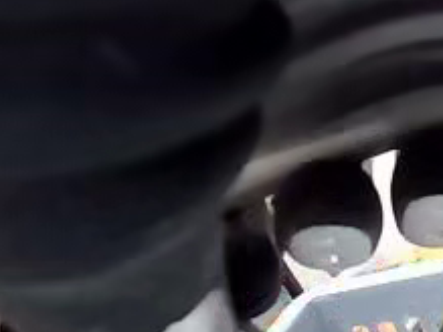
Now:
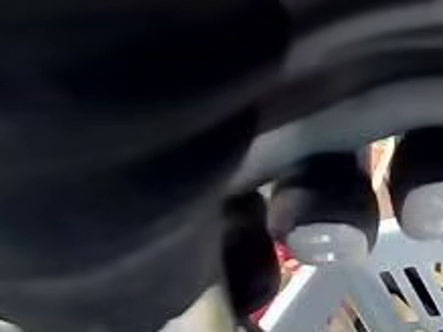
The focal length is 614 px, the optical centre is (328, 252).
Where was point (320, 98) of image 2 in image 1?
on the gripper
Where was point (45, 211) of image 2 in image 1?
on the gripper
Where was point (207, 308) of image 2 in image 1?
on the gripper
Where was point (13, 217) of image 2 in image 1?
on the gripper
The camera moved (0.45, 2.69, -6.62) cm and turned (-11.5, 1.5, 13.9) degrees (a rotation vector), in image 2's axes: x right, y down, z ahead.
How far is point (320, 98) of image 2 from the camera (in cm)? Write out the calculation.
In image 1: it moves with the camera, so can't triangulate
Depth ≈ 8.0 cm
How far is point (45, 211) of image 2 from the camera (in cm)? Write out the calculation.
In image 1: it moves with the camera, so can't triangulate
Depth ≈ 6.2 cm
